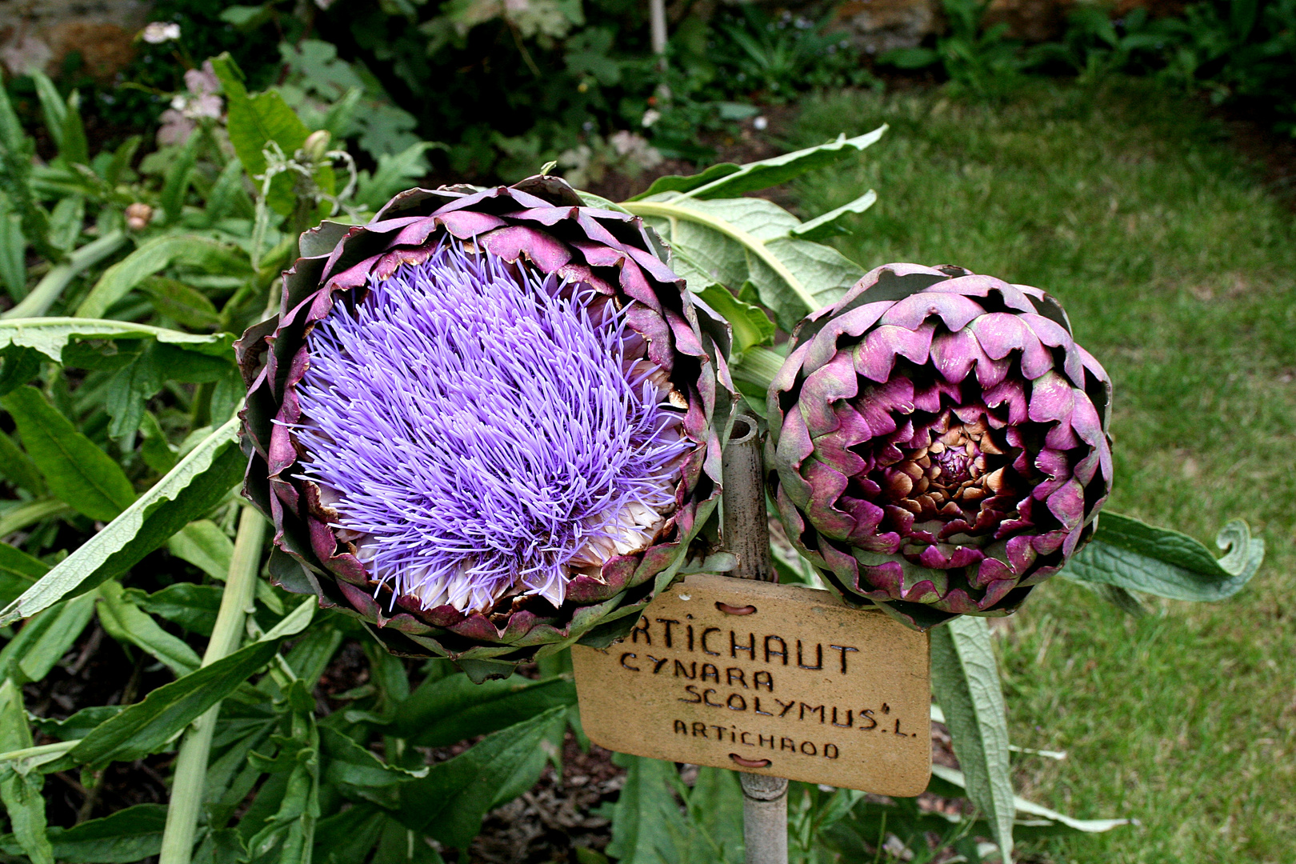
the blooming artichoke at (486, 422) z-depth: 16.1 in
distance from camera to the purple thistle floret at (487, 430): 15.8 in
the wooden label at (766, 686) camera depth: 17.0 in
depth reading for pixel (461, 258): 16.3 in
